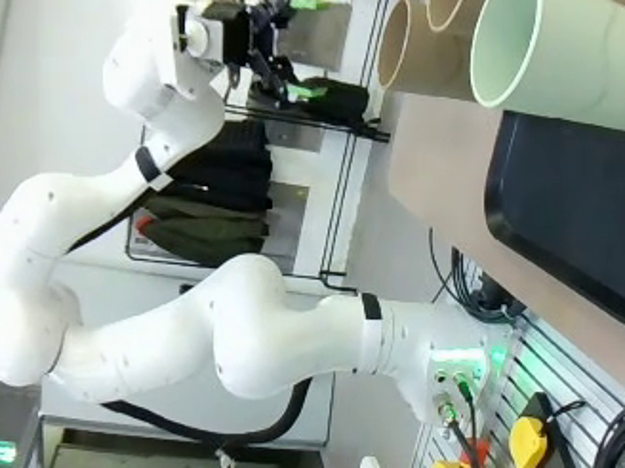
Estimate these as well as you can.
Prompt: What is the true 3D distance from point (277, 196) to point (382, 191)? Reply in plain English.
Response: The segment joining point (277, 196) and point (382, 191) has a length of 0.70 meters.

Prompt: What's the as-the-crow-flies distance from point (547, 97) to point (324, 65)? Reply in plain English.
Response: Straight-line distance, point (547, 97) to point (324, 65): 4.09 meters.

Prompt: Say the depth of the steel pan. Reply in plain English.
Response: I don't see the steel pan anywhere in the frame.

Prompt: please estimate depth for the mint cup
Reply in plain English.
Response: From the lens, the mint cup is about 0.35 meters away.

